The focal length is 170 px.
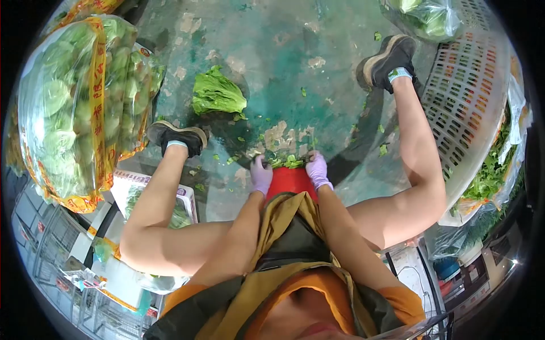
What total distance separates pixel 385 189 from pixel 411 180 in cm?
48.5

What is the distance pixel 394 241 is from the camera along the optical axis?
1.032ft

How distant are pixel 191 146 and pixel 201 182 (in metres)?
0.255

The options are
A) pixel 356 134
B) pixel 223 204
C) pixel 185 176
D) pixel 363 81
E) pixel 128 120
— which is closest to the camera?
pixel 128 120

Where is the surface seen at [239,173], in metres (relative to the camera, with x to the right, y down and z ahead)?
(-0.135, 0.025, 0.674)

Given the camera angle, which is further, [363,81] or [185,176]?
[185,176]

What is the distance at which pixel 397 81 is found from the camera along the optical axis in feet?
1.119

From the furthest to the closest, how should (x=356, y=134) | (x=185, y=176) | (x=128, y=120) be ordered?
(x=185, y=176), (x=356, y=134), (x=128, y=120)

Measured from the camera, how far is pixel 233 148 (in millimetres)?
604

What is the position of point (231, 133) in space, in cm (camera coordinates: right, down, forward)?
(-14.2, -11.2, 57.1)

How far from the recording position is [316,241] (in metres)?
0.384

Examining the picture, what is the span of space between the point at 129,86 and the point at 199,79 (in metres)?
0.193

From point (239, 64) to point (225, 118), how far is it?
0.597ft

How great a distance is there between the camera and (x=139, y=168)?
64.7cm

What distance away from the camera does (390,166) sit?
663 millimetres

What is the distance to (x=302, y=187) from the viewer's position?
0.584 m

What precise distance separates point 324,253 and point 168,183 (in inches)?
16.76

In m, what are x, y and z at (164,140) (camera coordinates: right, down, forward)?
(-0.342, -0.082, 0.463)

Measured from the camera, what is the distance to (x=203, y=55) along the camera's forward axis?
41.0 cm

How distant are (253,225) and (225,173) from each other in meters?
0.335

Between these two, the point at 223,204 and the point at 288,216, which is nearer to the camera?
the point at 288,216

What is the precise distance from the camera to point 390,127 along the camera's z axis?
53.7 cm

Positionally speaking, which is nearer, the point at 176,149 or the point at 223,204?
the point at 176,149
